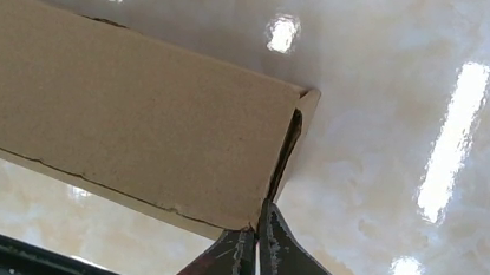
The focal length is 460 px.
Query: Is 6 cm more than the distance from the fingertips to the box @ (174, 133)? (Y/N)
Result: Y
